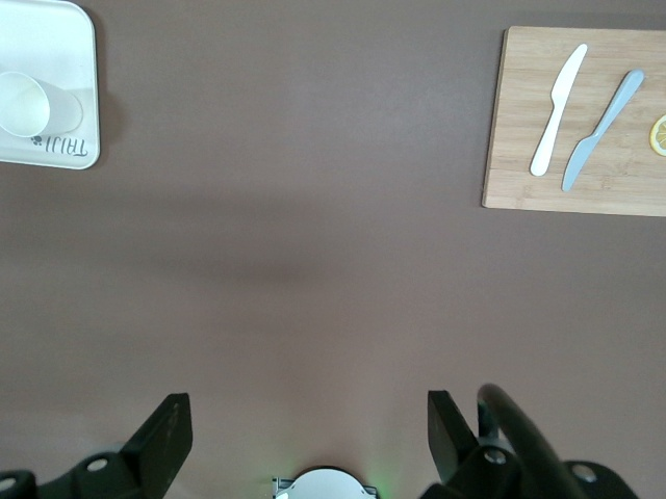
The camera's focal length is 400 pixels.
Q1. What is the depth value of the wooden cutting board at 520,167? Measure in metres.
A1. The camera is 0.564 metres from the wooden cutting board at 520,167.

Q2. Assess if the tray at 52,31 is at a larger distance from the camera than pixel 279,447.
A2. No.

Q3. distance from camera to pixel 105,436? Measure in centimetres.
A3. Its depth is about 71.3 centimetres.

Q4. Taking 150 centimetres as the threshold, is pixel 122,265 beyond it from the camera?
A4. No.

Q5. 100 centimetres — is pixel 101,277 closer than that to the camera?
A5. Yes.

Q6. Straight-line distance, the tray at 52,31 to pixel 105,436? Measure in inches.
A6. Close to 25.7 inches.

